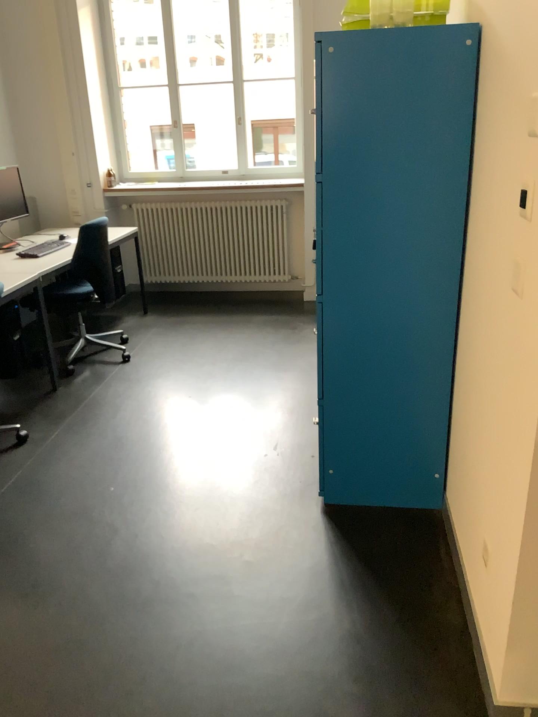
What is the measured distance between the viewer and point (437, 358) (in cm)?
220

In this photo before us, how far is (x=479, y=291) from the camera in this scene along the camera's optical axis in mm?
1790

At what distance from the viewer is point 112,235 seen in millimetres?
4578

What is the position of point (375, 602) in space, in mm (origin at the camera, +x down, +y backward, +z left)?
(827, -1966, -354)

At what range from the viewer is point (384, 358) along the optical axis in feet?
7.31

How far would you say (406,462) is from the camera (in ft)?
7.79

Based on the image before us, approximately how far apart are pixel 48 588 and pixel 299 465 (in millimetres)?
1204

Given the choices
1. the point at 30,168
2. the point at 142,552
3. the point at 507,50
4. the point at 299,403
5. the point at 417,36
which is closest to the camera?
the point at 507,50

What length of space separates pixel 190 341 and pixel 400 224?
261 cm

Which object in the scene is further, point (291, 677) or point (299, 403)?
point (299, 403)

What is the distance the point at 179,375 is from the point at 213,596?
198cm

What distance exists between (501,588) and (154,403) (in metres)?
2.35

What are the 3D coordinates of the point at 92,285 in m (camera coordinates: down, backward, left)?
(-0.50, -4.64, 1.36)

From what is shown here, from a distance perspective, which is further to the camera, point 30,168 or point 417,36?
point 30,168

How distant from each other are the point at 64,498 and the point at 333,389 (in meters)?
1.27

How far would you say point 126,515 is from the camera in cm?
246

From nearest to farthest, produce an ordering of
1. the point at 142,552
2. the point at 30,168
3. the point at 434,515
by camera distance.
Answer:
the point at 142,552
the point at 434,515
the point at 30,168

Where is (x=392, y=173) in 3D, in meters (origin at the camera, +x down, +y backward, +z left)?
(-0.59, -1.98, -0.41)

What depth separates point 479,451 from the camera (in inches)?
69.4

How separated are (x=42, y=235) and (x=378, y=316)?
333 cm

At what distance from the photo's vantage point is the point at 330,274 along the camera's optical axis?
213cm

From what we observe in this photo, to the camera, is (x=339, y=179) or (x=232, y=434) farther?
(x=232, y=434)

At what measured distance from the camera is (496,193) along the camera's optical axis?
1.59 meters
